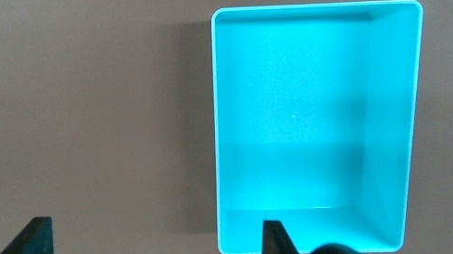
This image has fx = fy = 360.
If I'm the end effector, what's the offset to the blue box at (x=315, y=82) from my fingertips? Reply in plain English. The fingertips need to go 0.206m to the right, 0.040m up and 0.361m forward.
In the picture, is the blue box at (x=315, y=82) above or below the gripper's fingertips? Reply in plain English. The blue box at (x=315, y=82) appears above the gripper's fingertips in the picture.
